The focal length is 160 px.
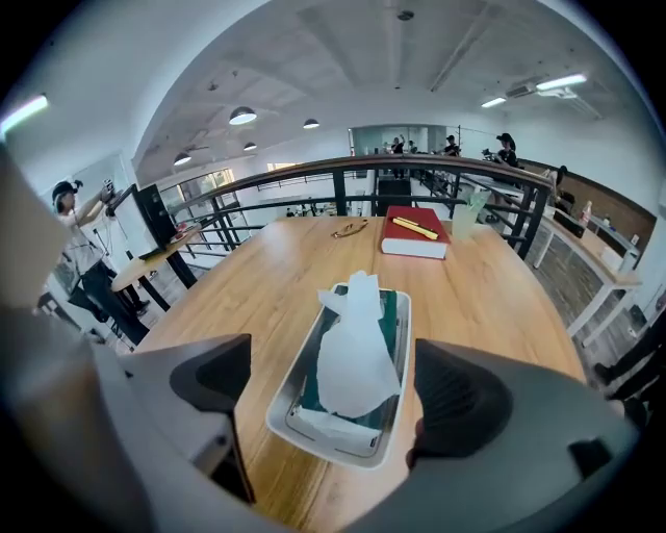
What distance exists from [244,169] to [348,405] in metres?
7.215

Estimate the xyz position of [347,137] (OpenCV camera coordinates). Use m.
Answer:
(0.528, -4.502, 4.703)

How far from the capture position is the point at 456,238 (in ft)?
1.416

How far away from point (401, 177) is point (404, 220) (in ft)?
18.643

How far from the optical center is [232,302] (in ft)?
1.109

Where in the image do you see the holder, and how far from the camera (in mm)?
(287, 400), 147 mm

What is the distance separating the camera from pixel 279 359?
0.736ft

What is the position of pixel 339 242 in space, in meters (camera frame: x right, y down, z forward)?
(0.024, -0.071, 0.496)

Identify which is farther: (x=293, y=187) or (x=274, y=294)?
(x=293, y=187)

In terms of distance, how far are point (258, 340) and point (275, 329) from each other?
0.121 ft

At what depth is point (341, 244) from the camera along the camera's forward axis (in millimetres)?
485

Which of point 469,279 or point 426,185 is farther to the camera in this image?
point 426,185

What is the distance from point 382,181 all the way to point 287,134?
12.208ft

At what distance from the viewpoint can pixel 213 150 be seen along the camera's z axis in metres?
3.715

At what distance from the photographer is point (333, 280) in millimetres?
359

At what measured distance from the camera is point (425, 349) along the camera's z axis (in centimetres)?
6.8

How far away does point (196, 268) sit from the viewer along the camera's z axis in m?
2.026
